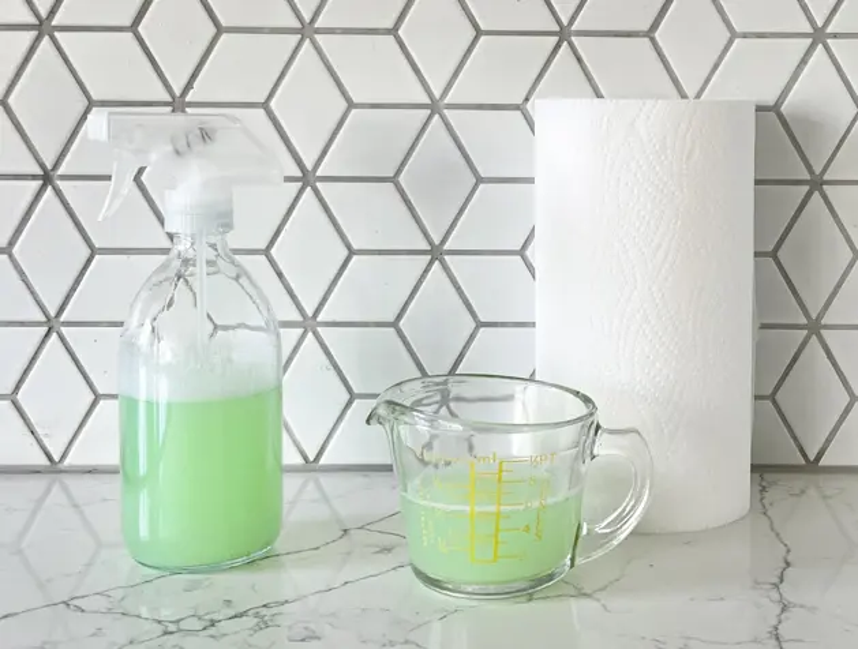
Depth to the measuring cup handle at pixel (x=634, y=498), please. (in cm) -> around 92.9 centimeters
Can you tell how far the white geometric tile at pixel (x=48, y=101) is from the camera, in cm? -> around 107.0 centimeters
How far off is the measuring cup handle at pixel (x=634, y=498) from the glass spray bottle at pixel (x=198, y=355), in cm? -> around 28.2 centimeters
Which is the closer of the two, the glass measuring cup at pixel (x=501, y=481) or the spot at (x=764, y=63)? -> the glass measuring cup at pixel (x=501, y=481)
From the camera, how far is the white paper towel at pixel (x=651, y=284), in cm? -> around 95.2 centimeters
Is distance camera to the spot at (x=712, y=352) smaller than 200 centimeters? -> yes
